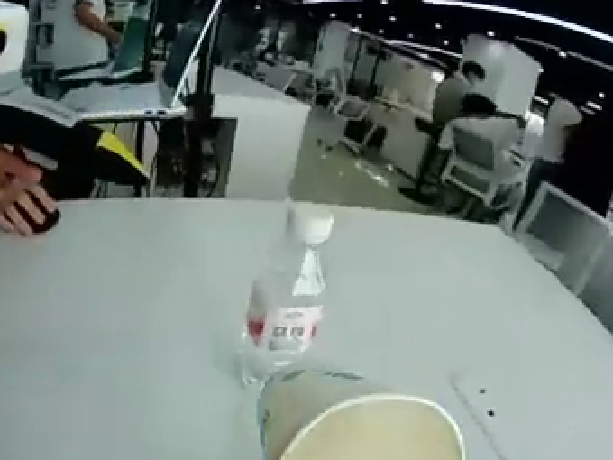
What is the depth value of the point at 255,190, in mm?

From the viewpoint of this photo, the point at 255,190 is 2336 millimetres away.

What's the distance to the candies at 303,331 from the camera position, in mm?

I can't find the candies in this picture.

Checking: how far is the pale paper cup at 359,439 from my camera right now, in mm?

The estimated depth of the pale paper cup at 359,439 from the camera is 113 millimetres.

